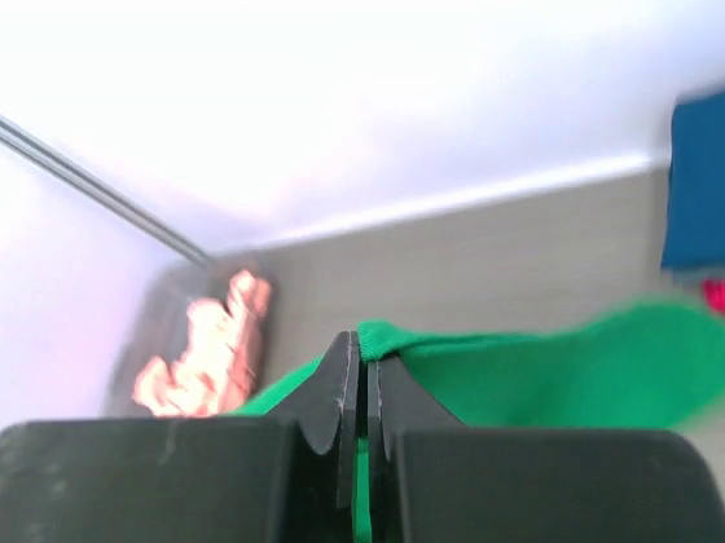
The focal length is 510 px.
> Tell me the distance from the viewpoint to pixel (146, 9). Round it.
59 centimetres
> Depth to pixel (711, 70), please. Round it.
53 centimetres
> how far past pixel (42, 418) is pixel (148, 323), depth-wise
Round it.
15 centimetres
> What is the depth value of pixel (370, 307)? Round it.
79 centimetres
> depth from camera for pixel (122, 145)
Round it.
82 centimetres
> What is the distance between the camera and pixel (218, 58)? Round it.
63 centimetres
